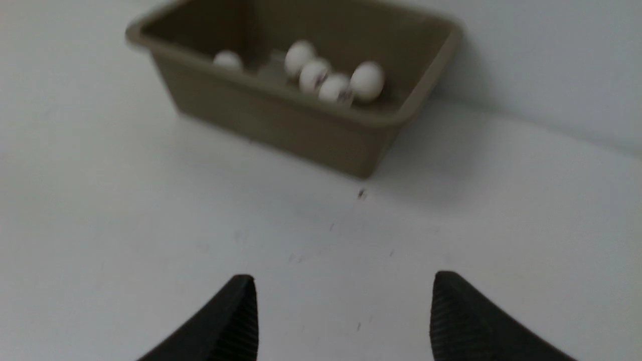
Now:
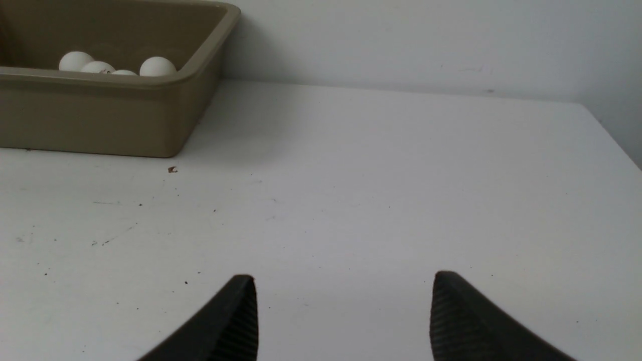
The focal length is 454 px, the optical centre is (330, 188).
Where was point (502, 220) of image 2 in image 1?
out of view
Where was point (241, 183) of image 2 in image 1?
[423, 224]
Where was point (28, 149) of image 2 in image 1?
[252, 143]
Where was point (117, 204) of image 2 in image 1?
[316, 217]
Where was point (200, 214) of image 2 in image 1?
[383, 247]
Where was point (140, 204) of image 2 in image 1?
[334, 223]
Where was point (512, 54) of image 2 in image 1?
out of view
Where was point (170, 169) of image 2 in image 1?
[360, 193]
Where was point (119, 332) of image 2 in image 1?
[307, 346]
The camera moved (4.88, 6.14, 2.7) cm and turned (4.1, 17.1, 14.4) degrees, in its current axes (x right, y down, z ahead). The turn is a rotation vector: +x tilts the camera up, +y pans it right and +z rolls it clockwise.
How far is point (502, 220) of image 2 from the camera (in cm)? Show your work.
Same point in image 1: out of view, so can't triangulate
Depth by eye ≈ 38.6 cm
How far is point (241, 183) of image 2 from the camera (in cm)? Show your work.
Same point in image 1: (423, 224)
Lens distortion: small
Corrected for the turn = (423, 224) rotated by (-4.1, -17.1, -14.4) degrees = (298, 249)
Shift in y = 249 − 183 = 66 px
Pixels from centre = 249 − 188 = 61 px
Depth = (focal length × move down − pixels from centre × move ahead) ÷ shift = (454 × 6.14 − 61 × 2.7) ÷ 66 = (2787.56 − 164.7) ÷ 66 = 2622.86 ÷ 66 = 39.7 cm
